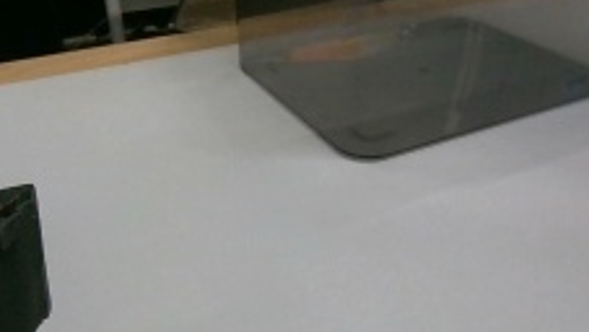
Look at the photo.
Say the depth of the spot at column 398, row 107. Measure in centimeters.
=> 30.0 cm
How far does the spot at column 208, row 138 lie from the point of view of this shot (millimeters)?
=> 331 mm
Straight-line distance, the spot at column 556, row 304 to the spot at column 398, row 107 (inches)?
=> 4.9 in
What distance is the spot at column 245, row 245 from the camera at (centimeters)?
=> 25.3 cm
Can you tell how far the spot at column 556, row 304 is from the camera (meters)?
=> 0.225 m
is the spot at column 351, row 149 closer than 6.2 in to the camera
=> no
